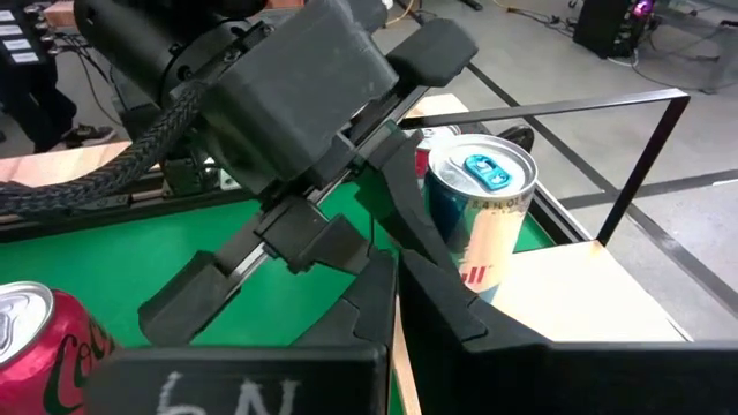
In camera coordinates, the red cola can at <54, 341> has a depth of 7.4 in.
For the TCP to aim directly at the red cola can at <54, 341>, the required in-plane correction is 6.7 in left and 2.9 in down.
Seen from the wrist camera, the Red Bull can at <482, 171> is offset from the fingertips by 1.7 in right.
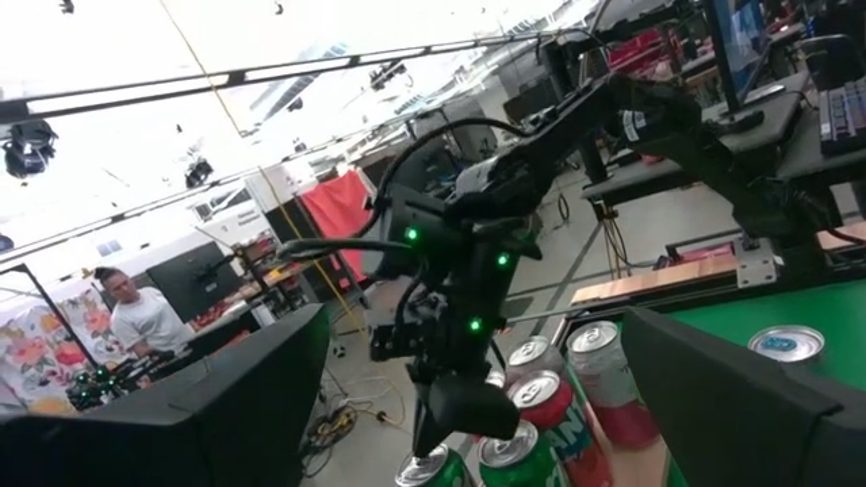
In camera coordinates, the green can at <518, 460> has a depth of 13.5 in.
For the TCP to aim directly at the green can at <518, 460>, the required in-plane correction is 2.1 in right and 8.7 in down.
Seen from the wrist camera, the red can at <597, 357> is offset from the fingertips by 5.8 in right.
